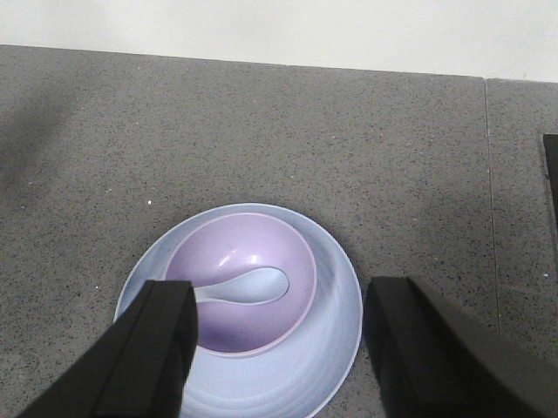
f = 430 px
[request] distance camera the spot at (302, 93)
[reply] I'd say 598 millimetres.
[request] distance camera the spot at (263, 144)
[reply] I'd say 544 millimetres.
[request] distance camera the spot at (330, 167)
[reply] I'd say 510 millimetres.
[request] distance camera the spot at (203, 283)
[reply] I'd say 415 millimetres.
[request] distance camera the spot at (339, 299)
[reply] I'd say 390 millimetres.
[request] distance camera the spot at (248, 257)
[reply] I'd say 427 millimetres.
